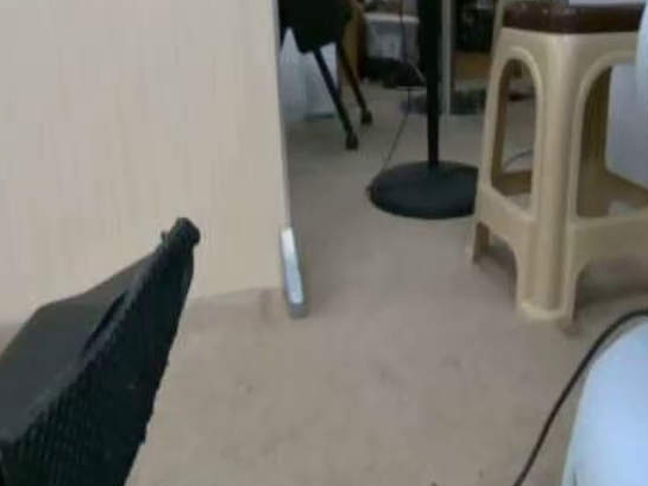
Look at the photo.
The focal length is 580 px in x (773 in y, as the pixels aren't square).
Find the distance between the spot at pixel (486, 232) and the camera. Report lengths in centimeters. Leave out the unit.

137.5

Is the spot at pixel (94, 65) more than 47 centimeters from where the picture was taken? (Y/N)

Y

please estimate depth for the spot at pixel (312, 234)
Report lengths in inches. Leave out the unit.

61.4

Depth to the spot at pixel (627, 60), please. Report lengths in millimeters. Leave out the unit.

1012

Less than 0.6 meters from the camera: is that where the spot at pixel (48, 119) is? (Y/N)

N

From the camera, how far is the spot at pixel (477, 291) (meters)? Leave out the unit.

1.230

